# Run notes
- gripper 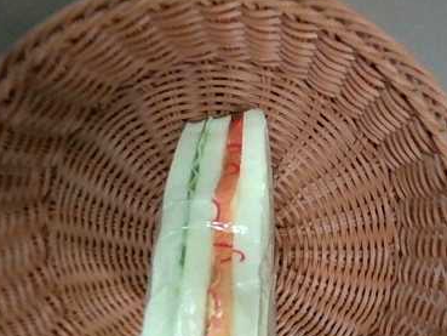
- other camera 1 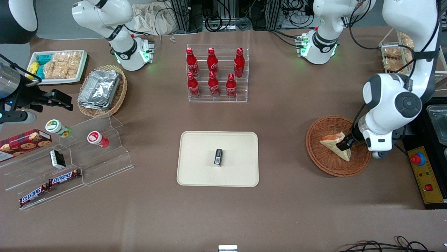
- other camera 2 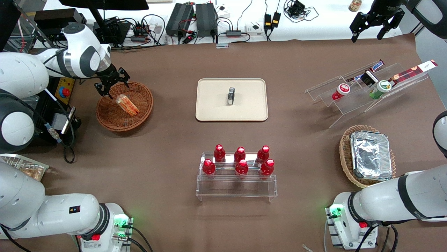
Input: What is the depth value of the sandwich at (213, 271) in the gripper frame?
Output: 210 mm
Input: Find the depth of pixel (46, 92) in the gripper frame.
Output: 263 mm
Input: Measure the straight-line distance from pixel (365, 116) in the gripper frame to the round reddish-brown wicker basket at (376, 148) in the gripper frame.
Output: 21 mm
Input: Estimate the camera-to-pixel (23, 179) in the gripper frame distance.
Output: 278 mm
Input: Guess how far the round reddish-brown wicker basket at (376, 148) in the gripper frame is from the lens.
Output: 270 mm
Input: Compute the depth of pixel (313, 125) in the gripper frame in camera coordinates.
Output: 276 mm
